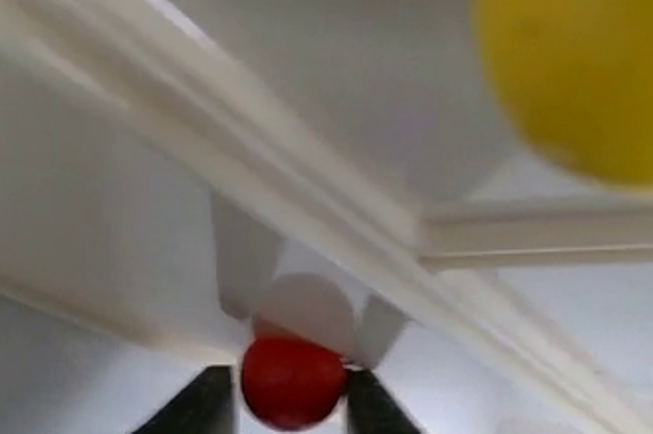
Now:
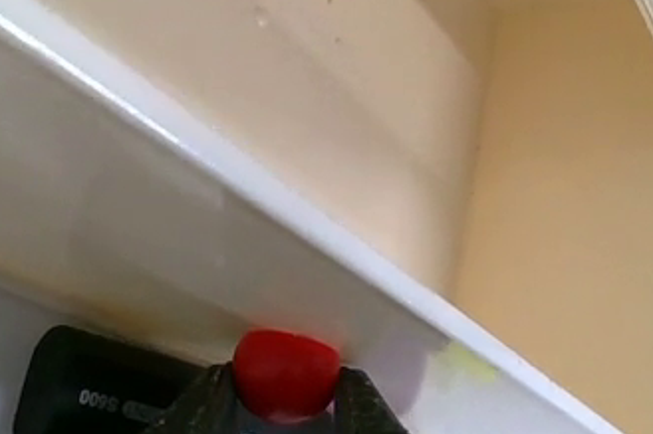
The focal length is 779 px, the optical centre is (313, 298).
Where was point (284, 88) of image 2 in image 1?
hidden
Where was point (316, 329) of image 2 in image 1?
moved
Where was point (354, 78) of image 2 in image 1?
hidden
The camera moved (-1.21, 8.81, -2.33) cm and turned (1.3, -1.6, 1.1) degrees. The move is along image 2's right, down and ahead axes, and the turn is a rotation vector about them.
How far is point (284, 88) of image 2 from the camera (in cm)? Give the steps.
Same point in image 1: hidden, so can't triangulate
Estimated depth ≈ 19.8 cm
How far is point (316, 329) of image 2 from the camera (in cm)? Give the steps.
Same point in image 1: it moved, so can't triangulate
Estimated depth ≈ 12.9 cm
